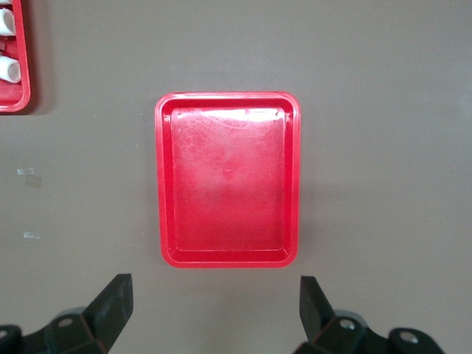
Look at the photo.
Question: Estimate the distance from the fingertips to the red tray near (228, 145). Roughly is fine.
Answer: 40 cm

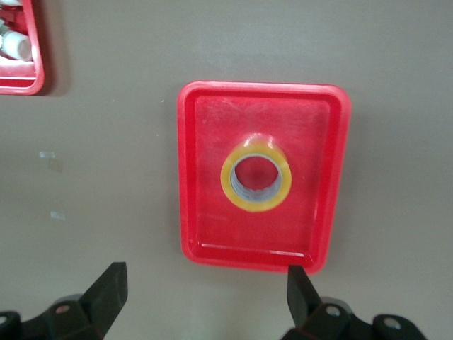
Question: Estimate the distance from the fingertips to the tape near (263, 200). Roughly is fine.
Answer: 29 cm

